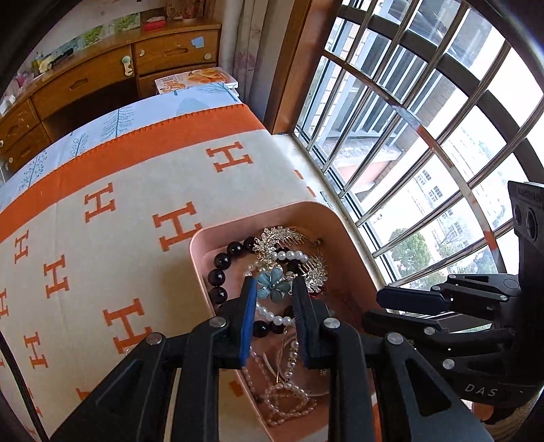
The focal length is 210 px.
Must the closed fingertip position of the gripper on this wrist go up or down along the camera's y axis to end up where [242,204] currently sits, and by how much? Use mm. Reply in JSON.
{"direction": "up", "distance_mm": 62}

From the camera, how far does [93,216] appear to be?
17.7 centimetres

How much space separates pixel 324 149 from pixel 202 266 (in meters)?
0.733

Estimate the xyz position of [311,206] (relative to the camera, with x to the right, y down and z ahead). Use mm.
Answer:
(37, -22, 186)

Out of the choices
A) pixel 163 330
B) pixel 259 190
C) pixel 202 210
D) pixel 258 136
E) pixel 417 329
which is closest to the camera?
pixel 417 329

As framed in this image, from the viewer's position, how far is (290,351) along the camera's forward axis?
5.70 inches

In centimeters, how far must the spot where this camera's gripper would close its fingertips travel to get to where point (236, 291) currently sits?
5.7

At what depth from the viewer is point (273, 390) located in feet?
0.428

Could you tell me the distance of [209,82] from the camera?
1.654 feet

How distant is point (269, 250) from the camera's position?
0.178m

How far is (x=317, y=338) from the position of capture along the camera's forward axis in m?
0.072

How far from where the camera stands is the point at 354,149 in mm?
1296

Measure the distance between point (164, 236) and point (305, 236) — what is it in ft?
0.461

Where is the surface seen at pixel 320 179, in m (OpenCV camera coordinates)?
(0.186, -0.192, 0.751)

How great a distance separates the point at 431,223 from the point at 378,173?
0.755ft

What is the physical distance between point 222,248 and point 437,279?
22.23 inches

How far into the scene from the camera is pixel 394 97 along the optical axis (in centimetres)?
36.8

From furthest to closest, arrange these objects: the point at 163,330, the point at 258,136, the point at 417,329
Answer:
the point at 258,136, the point at 163,330, the point at 417,329

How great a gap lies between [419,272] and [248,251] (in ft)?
1.701

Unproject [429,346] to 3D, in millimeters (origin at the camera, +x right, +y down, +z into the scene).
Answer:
(85, 62, 75)

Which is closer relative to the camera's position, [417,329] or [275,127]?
[417,329]

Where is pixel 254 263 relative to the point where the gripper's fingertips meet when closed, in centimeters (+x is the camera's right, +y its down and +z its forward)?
(-1.4, -0.6, 5.1)

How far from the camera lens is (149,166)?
21.9 centimetres

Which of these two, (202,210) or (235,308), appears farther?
(202,210)

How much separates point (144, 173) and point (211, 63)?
2.456ft

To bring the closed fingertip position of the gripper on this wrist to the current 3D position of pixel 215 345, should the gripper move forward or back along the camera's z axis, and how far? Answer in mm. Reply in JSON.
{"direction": "back", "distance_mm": 62}

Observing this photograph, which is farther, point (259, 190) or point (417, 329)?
point (259, 190)
